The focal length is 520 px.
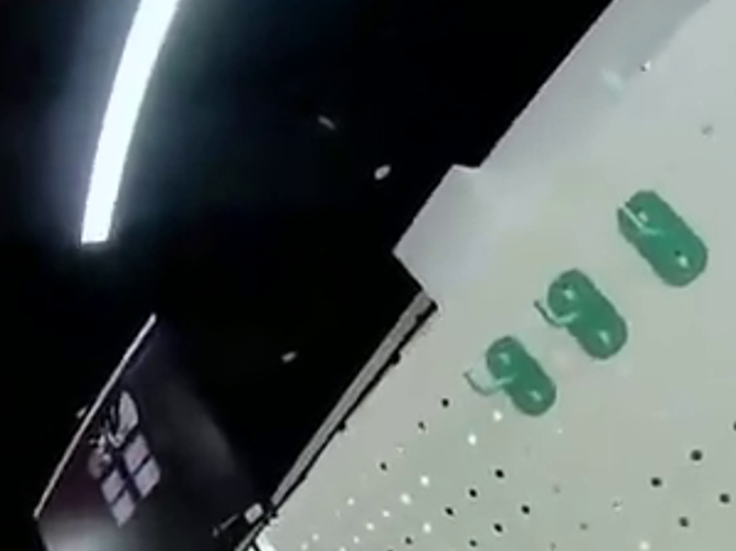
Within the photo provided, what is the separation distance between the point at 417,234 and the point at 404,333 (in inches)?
38.40

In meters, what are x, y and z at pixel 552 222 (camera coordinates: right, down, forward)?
(0.087, -0.029, 0.241)

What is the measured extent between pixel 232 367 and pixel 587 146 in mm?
3489

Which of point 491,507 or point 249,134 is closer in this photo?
point 491,507

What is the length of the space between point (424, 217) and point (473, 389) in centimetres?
300.4

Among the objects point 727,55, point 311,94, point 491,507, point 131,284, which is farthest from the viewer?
point 131,284

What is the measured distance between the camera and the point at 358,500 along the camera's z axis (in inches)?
14.18

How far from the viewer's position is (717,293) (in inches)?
7.35

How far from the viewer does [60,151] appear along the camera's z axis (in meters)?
1.926

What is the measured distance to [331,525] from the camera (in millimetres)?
387

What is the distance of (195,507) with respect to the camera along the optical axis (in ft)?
2.131

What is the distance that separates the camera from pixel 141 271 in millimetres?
2651

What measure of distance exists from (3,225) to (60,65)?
0.773 m

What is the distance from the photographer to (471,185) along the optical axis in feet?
10.057

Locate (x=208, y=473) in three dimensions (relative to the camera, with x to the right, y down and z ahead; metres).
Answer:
(-0.222, 0.261, 0.649)

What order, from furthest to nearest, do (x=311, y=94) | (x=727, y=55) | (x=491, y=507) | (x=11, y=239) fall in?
(x=311, y=94)
(x=11, y=239)
(x=491, y=507)
(x=727, y=55)

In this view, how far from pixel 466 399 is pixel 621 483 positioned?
0.325 ft

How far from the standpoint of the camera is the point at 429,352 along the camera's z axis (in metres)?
0.300

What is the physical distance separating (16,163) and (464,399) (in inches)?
89.55

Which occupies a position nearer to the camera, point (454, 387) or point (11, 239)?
point (454, 387)

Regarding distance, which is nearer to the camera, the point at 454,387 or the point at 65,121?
the point at 454,387

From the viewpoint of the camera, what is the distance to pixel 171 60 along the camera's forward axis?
205.0 centimetres

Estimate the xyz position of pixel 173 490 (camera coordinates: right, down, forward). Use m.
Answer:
(-0.290, 0.301, 0.676)
